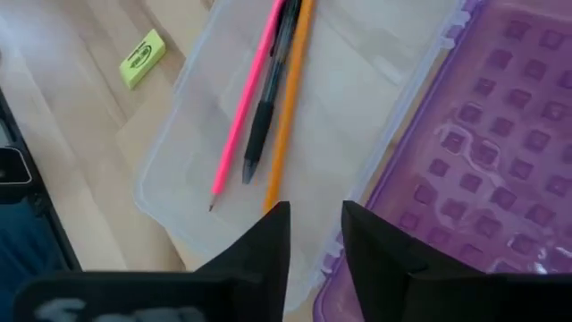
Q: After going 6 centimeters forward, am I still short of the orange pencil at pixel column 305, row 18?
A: yes
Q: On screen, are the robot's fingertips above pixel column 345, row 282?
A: yes
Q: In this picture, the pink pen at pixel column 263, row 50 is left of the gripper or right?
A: left
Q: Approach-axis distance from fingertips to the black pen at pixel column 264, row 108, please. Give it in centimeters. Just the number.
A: 9.3
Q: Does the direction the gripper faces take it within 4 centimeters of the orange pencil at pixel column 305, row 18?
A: no
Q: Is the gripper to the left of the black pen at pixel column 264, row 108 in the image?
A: no
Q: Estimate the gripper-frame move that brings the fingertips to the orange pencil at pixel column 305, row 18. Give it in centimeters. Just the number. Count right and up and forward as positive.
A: (0.1, 7.7, 11.4)
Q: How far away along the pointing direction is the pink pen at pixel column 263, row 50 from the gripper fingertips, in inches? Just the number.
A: 4.6
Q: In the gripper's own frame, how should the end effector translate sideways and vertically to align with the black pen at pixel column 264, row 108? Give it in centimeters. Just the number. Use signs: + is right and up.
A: (-2.5, 2.2)
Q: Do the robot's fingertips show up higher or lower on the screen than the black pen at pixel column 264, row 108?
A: lower
